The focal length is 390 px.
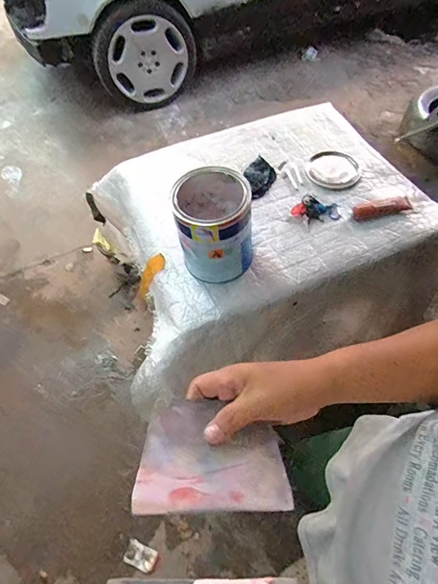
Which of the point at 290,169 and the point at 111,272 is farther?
the point at 111,272

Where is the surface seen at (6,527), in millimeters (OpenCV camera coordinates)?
(-724, 800, 1348)

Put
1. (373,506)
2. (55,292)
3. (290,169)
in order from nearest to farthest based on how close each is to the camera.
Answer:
(373,506) → (290,169) → (55,292)

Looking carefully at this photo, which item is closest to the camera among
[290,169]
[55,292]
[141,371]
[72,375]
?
[141,371]

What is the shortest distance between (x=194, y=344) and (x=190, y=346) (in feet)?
0.036

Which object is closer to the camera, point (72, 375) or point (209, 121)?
point (72, 375)

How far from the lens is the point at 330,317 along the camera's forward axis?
1098 millimetres

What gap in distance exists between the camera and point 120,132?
243.4cm

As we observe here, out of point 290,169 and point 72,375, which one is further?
point 72,375

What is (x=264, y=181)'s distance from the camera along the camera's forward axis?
1.067 m

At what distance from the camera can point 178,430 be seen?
1.229 ft

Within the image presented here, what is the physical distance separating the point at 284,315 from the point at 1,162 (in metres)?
2.213

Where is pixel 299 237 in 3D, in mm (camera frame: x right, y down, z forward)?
(200, -134, 969)

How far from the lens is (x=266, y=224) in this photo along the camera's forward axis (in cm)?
99.3

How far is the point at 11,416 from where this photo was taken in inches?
60.43

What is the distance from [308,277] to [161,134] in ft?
6.365

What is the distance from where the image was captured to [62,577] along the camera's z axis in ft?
4.218

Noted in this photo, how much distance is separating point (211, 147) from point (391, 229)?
0.562m

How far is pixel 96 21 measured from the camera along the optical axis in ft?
7.507

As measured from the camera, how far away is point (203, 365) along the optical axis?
0.941 metres

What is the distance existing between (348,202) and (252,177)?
26.1 centimetres

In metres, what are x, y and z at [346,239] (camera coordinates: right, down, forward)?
(0.312, -0.129, 0.960)

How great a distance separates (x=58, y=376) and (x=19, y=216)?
42.86 inches
